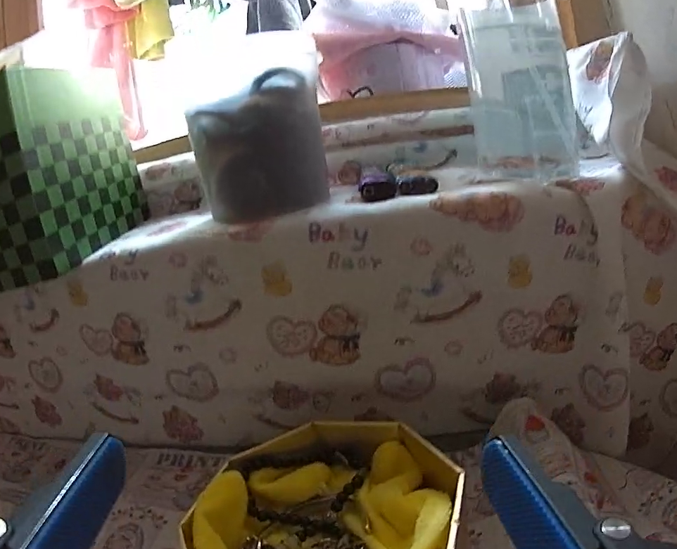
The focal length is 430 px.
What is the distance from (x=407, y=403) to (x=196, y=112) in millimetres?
212

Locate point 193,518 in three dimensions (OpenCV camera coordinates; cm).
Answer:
(-6.3, 10.7, 16.1)

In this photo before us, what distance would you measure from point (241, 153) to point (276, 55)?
2.35 inches

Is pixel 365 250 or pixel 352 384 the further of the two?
pixel 352 384

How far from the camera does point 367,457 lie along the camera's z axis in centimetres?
20.9

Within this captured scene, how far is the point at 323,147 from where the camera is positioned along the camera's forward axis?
256 mm

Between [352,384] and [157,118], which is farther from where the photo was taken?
[157,118]

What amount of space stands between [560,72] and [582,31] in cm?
11.0

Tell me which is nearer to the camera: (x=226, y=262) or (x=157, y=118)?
(x=226, y=262)

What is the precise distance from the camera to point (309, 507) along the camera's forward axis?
18.8 cm

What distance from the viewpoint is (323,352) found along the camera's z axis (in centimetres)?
24.3

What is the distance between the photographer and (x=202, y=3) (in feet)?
2.020

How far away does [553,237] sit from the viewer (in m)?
0.211

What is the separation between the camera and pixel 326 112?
0.350 meters

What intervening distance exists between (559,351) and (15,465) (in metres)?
0.412

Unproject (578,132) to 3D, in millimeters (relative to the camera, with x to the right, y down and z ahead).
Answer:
(162, -98, 248)

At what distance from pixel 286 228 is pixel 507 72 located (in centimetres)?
16.5

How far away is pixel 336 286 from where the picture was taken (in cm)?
22.8

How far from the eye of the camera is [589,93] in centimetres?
24.1

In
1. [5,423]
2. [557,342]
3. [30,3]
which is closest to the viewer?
[557,342]

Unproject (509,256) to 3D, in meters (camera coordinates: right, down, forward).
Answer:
(0.090, -0.011, 0.216)

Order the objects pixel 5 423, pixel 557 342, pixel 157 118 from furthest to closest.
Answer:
1. pixel 157 118
2. pixel 5 423
3. pixel 557 342

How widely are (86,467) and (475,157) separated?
0.305 m
